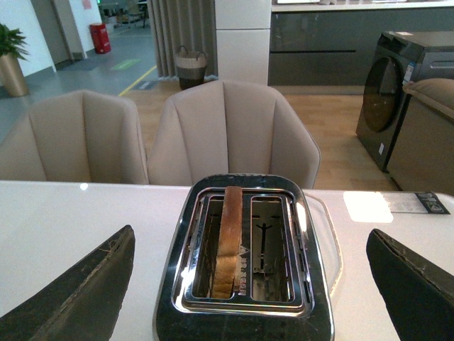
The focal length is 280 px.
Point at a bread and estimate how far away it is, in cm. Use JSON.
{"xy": [230, 229], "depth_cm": 26.2}
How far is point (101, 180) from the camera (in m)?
0.859
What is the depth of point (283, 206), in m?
0.346
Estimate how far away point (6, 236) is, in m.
0.582
